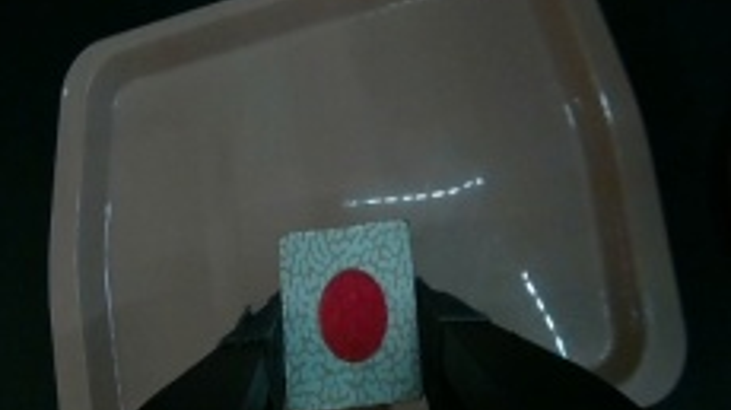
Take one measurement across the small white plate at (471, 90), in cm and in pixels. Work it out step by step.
Real span: about 22.3 cm
Edge pixels: (53, 259), (647, 150)
Span in the image = sqrt((647 - 53)^2 + (259 - 150)^2) = 604 px
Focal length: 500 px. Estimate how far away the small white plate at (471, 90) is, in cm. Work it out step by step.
Distance = focal length * real span / span in the image = 500 * 22.3 / 604 = 18.5 cm
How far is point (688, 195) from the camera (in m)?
0.185
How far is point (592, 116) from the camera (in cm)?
18.9
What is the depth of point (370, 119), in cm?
20.3
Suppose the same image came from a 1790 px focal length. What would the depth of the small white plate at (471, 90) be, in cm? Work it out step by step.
Distance = focal length * real span / span in the image = 1790 * 22.3 / 604 = 66.1 cm
